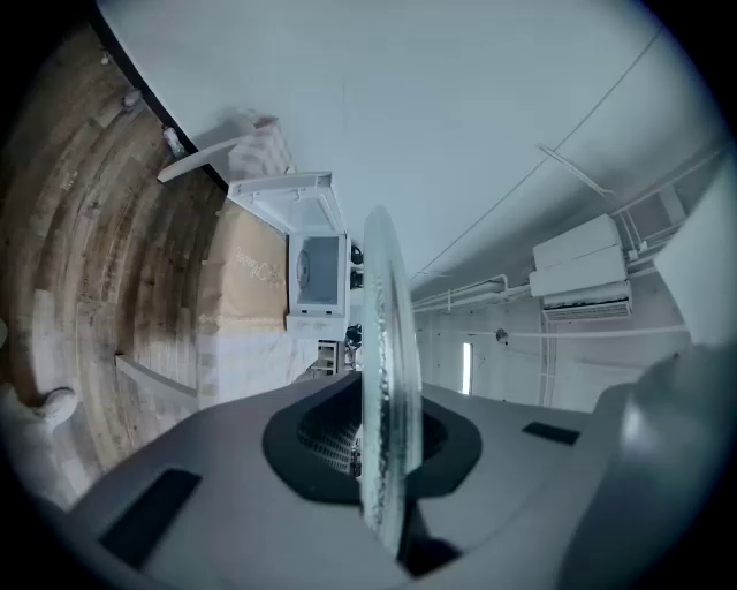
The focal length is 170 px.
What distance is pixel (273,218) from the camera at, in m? 0.461 m
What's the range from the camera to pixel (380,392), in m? 0.078 m
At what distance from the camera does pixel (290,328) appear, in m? 0.657 m
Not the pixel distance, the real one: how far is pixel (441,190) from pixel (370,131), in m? 0.652 m
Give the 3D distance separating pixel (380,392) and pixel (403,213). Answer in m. 1.541 m
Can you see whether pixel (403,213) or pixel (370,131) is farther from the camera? pixel (403,213)
